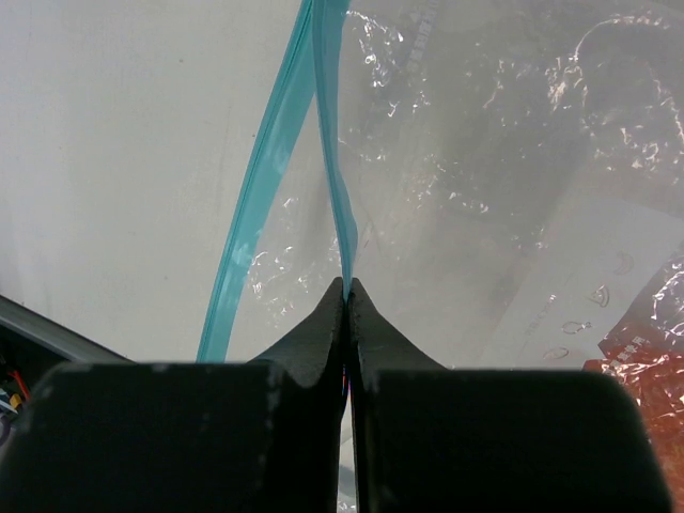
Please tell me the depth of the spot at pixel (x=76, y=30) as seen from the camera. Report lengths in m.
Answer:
0.307 m.
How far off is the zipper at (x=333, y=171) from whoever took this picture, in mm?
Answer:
273 mm.
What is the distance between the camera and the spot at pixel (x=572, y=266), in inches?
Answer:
9.5 in.
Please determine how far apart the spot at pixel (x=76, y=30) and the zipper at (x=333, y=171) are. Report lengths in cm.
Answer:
22.2 cm.
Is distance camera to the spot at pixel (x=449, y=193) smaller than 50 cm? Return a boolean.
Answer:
True
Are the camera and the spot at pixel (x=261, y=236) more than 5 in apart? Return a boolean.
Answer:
True
